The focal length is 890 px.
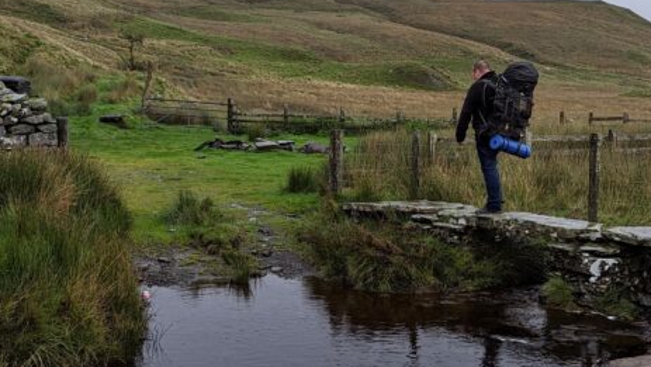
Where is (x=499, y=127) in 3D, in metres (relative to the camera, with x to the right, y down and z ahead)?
(1.89, -0.61, 9.56)

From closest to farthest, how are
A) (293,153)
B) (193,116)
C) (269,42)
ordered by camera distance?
(293,153)
(193,116)
(269,42)

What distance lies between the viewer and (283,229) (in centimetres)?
1174

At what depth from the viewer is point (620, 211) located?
36.6 feet

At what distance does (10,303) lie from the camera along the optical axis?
6300 millimetres

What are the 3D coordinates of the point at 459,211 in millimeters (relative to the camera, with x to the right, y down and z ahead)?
(1555, 326, 10251)

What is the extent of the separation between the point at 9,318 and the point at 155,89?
2848 centimetres

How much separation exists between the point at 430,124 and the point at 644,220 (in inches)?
592

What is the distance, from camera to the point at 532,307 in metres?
8.76

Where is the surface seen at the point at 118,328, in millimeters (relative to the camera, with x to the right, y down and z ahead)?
(-1600, 1125, 6964)

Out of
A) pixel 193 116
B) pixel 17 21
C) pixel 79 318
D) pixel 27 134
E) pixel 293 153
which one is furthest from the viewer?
pixel 17 21

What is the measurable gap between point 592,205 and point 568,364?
3416 millimetres

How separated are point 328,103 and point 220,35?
43.7 metres

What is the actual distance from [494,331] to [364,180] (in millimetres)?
4995

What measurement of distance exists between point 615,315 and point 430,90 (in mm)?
48639

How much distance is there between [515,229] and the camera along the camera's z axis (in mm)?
9581

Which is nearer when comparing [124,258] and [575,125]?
[124,258]

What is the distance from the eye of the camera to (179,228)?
11.4m

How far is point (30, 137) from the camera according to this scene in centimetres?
1226

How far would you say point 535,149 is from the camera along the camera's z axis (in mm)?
13719

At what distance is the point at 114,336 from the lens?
6.87 m

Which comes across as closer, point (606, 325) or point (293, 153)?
point (606, 325)
